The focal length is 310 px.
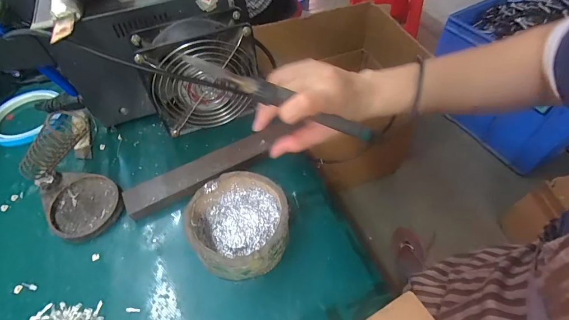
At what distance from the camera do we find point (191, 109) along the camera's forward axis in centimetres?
36.0

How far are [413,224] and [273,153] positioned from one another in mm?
905

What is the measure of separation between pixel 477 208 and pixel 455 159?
186 millimetres

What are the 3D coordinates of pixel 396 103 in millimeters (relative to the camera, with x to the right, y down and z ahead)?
(120, -61, 336)

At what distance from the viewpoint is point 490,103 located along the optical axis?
0.346 m

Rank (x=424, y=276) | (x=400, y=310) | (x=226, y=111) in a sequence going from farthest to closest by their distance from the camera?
1. (x=424, y=276)
2. (x=226, y=111)
3. (x=400, y=310)

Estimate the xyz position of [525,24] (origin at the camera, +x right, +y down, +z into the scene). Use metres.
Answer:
(0.813, -0.456, 1.060)

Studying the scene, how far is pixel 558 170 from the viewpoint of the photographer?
1.057 meters

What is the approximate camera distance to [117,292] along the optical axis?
275 millimetres

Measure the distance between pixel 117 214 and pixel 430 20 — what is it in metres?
1.618

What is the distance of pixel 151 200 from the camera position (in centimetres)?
31.3

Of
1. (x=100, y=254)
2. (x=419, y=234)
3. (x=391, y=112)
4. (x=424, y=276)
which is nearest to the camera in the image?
(x=100, y=254)

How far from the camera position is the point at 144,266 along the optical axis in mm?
288

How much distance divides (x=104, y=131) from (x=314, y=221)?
0.285m

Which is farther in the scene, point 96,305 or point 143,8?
point 143,8

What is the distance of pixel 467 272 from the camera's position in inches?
15.44

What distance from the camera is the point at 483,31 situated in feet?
3.503

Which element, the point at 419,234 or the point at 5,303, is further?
the point at 419,234

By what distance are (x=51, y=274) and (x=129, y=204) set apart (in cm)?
8.8

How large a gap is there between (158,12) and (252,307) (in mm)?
292

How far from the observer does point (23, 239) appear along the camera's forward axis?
0.307m

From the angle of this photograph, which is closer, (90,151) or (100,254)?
(100,254)

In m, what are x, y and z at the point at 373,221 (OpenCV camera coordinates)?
(0.296, 0.207, 1.050)
